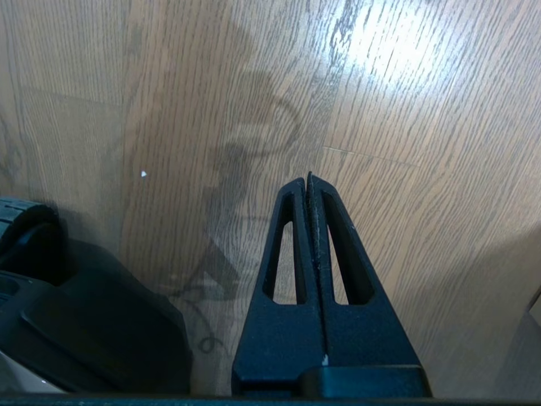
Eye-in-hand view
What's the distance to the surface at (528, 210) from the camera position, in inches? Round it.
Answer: 19 in
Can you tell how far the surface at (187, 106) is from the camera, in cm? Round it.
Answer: 44 cm
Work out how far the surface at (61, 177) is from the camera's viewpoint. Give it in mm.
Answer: 493 mm
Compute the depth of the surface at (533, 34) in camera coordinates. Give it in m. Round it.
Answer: 0.39 m
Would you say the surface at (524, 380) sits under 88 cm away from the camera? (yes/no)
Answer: Yes
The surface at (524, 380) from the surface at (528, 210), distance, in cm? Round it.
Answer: 33 cm
